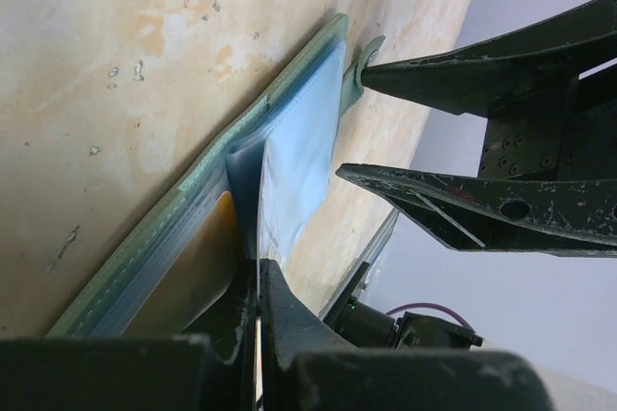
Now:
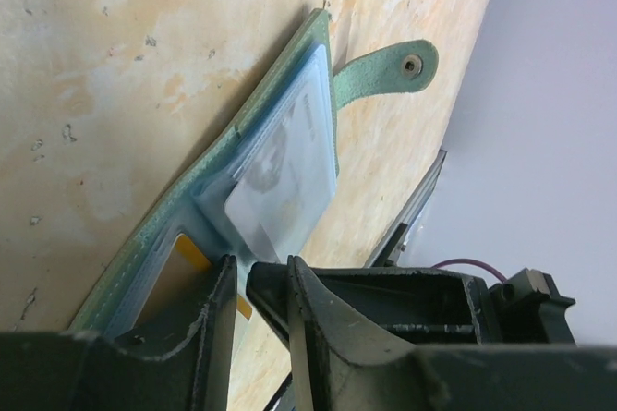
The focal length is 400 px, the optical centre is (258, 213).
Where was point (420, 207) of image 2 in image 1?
[380, 250]
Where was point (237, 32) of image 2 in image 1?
[277, 23]
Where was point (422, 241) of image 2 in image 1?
[378, 284]
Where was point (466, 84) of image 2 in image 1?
[423, 139]
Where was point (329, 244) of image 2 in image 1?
[309, 264]
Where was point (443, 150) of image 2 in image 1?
hidden
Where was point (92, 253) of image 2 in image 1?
[131, 204]
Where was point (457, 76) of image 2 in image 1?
[418, 128]
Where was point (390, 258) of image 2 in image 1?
[353, 294]
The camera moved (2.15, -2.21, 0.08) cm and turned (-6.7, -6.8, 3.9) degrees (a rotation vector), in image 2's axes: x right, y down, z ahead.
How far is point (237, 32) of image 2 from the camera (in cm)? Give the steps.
In image 1: (277, 23)
Lens distortion: small
Corrected for the turn = (277, 23) rotated by (6.7, 6.8, -3.9) degrees = (312, -43)
Parallax in x = 312 - 237 = 75 px
Pixels from centre = 312 - 258 = 54 px
Depth = (focal length * move right - pixels from centre * move ahead) / parallax = (400 * 2.15 - 54 * 0.08) / 75 = (860 - 4.32) / 75 = 855.68 / 75 = 11.4 cm
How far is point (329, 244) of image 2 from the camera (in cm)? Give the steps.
In image 1: (309, 264)
Lens distortion: small
Corrected for the turn = (309, 264) rotated by (6.7, 6.8, -3.9) degrees = (359, 212)
Parallax in y = 212 - 244 = -32 px
Pixels from centre = 212 - 213 = -1 px
Depth = (focal length * move down - pixels from centre * move ahead) / parallax = (400 * (-2.21) - (-1) * 0.08) / (-32) = (-884 - (-0.08)) / (-32) = -883.92 / (-32) = 27.6 cm
